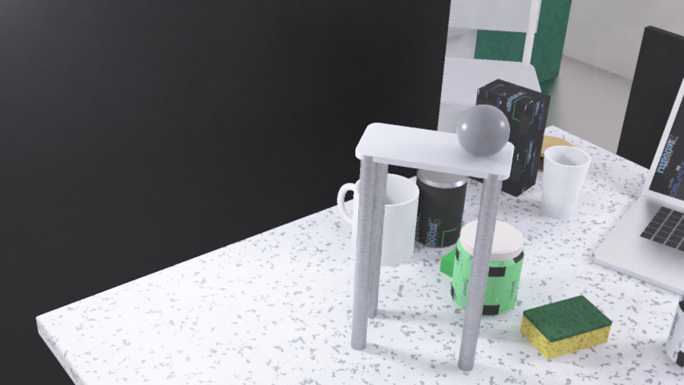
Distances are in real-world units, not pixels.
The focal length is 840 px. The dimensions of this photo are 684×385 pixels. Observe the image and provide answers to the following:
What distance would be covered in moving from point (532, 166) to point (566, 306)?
0.36 m

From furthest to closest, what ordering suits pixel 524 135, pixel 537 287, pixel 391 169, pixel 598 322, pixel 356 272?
pixel 391 169 > pixel 524 135 > pixel 537 287 > pixel 598 322 > pixel 356 272

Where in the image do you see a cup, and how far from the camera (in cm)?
(563, 180), 128.8 cm

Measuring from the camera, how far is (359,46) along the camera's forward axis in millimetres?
1664

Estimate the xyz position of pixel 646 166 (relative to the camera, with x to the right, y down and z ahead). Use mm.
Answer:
(656, -57, 1811)

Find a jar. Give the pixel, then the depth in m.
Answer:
(498,268), 1.066 m

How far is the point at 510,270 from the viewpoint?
1.07 m

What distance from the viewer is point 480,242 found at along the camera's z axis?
924 mm

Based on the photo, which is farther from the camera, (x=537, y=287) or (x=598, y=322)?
(x=537, y=287)

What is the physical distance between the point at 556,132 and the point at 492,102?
1.015 ft

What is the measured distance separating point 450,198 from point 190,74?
52.6cm

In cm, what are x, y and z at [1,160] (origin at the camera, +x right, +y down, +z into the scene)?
(-52.4, -5.0, 129.5)

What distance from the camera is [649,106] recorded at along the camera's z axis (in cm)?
176.3

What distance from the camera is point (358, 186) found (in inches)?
47.51

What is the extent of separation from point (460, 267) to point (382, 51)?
2.389 ft

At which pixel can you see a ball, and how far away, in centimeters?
(482, 131), 87.5 centimeters

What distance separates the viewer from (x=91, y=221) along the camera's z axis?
1.44 meters

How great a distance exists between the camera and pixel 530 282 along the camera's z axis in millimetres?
1181

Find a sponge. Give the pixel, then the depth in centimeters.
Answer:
(565, 326), 104.4 centimeters

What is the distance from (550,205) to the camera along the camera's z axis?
4.343ft

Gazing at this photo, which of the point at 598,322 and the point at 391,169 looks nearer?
the point at 598,322
